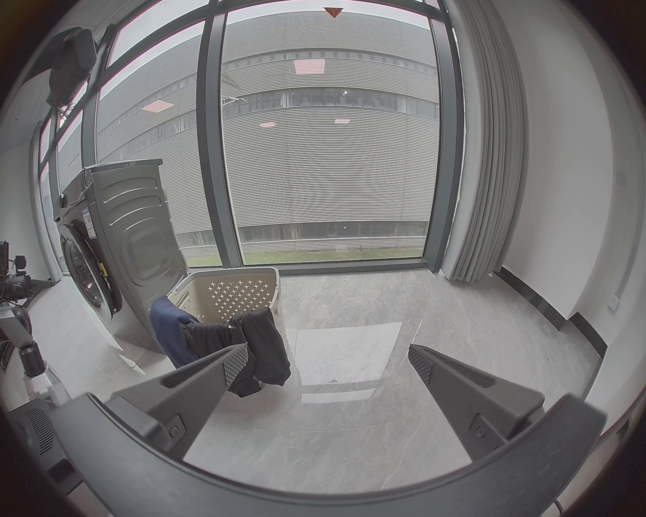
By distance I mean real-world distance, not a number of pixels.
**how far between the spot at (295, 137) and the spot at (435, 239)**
From the spot at (295, 137) to the spot at (435, 239) it is 1144 millimetres.

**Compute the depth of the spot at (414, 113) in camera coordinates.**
The spot at (414, 113) is at a depth of 831 millimetres.

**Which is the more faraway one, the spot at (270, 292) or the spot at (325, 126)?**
From the camera's viewpoint, the farther of the spot at (270, 292) and the spot at (325, 126) is the spot at (325, 126).

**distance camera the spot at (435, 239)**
The camera sees the spot at (435, 239) at a depth of 1125 millimetres.

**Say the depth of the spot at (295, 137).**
The z-distance from the camera to the spot at (295, 137) is 893 millimetres.

